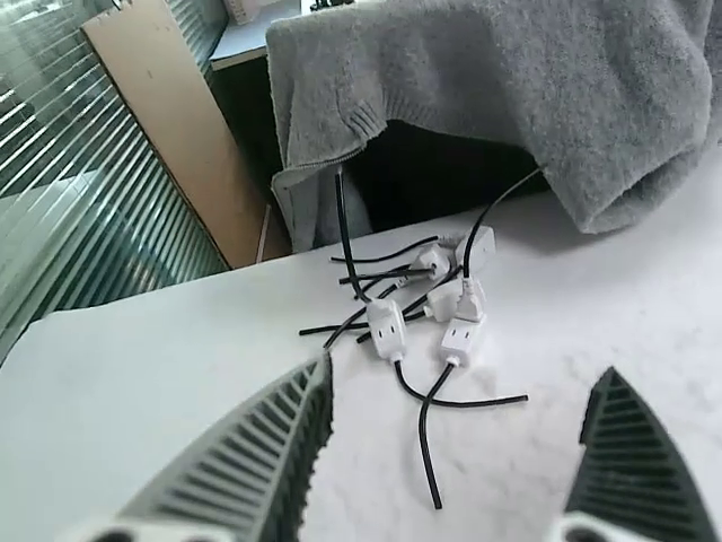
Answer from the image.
depth check: point <137, 299> vs point <407, 104>, which is farther
Answer: point <137, 299>
Camera-to-point <403, 420> range, in cm? A rough figure will do. Just the number.
Answer: 40
What distance separates point <137, 299> from point <676, 26>, in cm? A rough figure will do. Just the number.
Answer: 63
Tell me the distance from the camera to point <676, 26>. Use cm. A rough figure will do. Just the number.
Answer: 40
How far do you reckon point <322, 342> is from point <693, 107>, in cm? A rough figure will do. Just the number.
Answer: 38
Say whether point <322, 342> is located less than 90 cm from the camera that shot this. (yes/no)
Answer: yes
What depth does the camera see point <693, 107> at, in cm? A rough figure will do. Just the number.
Answer: 41
